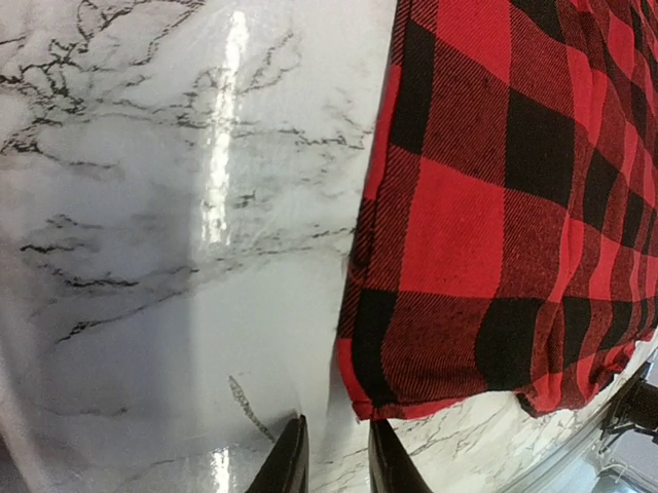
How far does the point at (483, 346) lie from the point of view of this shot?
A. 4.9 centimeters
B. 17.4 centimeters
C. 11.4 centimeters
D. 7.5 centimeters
C
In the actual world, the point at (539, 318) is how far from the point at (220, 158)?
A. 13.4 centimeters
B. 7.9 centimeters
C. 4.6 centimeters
A
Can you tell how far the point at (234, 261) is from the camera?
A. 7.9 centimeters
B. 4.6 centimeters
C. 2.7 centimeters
A
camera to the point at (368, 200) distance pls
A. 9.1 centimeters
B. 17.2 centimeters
A
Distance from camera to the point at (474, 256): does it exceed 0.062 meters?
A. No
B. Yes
B
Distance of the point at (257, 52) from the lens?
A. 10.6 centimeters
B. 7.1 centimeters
B
